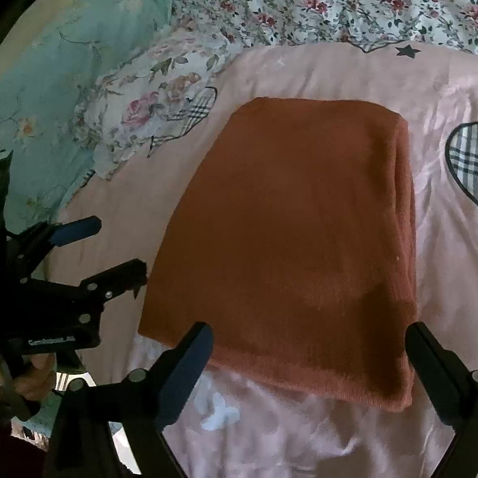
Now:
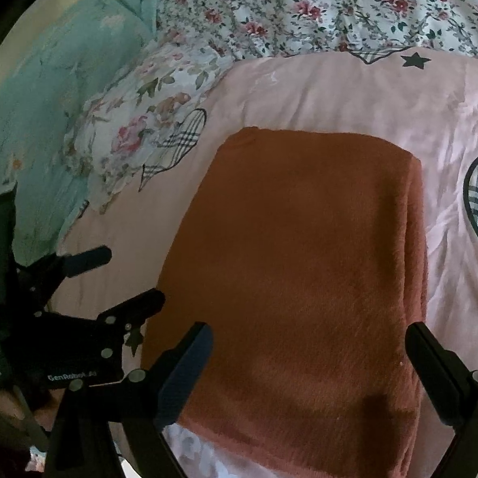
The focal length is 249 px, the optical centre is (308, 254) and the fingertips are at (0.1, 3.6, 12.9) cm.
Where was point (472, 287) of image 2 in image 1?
[455, 220]
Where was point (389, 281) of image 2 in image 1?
[384, 198]
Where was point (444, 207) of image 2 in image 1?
[428, 161]
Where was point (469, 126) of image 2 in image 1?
[451, 102]
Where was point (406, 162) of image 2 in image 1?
[395, 120]
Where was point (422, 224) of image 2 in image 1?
[409, 170]
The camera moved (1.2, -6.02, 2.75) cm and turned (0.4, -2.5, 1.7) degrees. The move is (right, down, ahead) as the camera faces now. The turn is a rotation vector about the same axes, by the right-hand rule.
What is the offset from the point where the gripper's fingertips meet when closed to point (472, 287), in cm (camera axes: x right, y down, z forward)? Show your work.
Same point in image 1: (455, 220)
Lens distortion: too large to triangulate
Estimated depth ≈ 16.4 cm
Right of the camera ≈ 13.0 cm
Down from the camera ≈ 2.6 cm
From the fingertips = (right, down, depth) − fingertips = (13.0, 2.6, 16.4) − (0.1, 3.6, 12.9) = (12.9, -1.0, 3.5) cm
Between the fingers? no
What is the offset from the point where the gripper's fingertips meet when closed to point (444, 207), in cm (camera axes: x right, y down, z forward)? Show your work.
Same point in image 1: (428, 161)
Lens distortion: too large to triangulate
Estimated depth ≈ 20.0 cm
Right of the camera ≈ 12.4 cm
Down from the camera ≈ -4.3 cm
From the fingertips = (right, down, depth) − fingertips = (12.4, -4.3, 20.0) − (0.1, 3.6, 12.9) = (12.3, -7.9, 7.1) cm
Between the fingers? no
